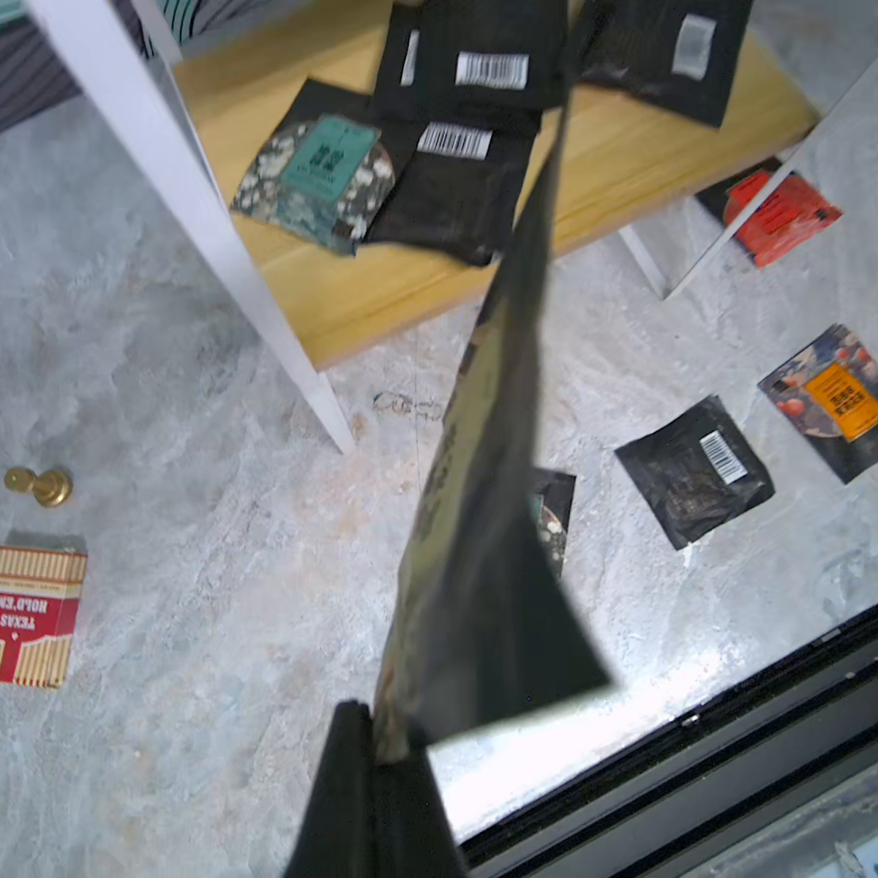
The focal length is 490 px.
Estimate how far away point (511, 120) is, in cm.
25.4
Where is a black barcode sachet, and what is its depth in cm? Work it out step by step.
Location: (462, 141)
Endpoints: (422, 135), (489, 145)
Size in pixels = √((489 − 422)² + (145 − 135)²) = 68 px
Physical size ≈ 3.5 cm
Distance from the camera = focal length × physical size ÷ size in pixels = 490 × 3.5 ÷ 68 = 25.2 cm
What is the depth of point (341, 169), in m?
0.252
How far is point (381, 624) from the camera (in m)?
0.365
